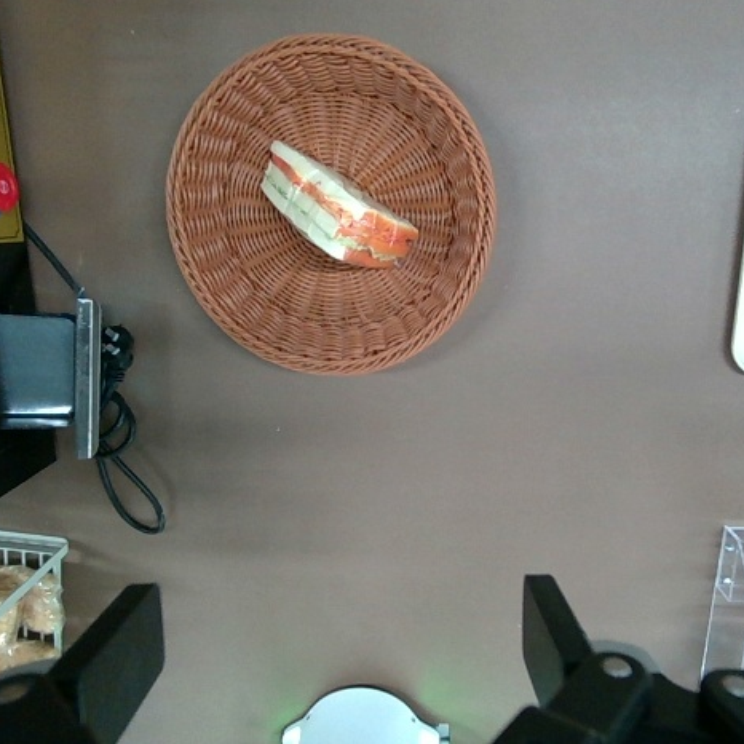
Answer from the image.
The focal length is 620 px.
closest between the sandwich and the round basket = sandwich
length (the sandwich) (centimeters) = 13.9
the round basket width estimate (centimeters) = 29.2
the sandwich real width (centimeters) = 5.4
